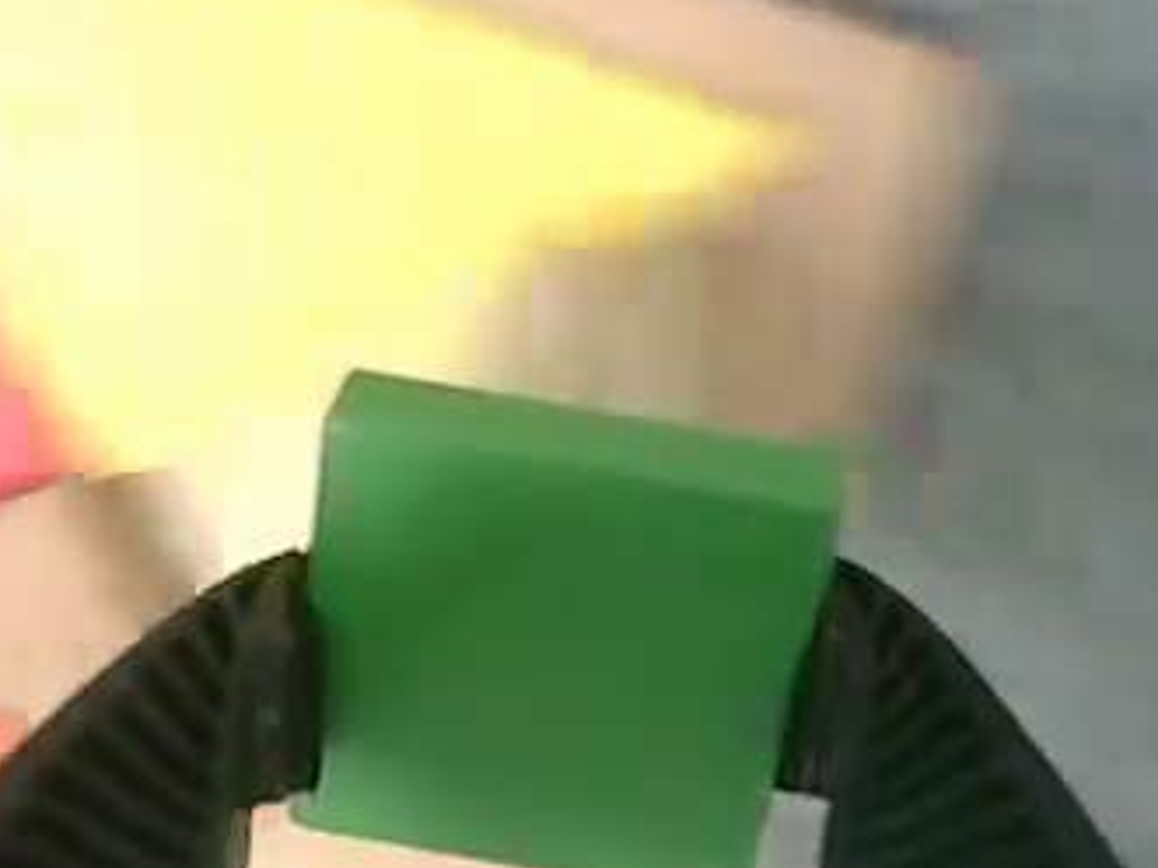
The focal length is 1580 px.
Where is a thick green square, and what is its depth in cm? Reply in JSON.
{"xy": [568, 572], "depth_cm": 11.4}
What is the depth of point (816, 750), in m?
0.113
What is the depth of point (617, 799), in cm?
12.0
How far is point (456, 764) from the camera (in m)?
0.120
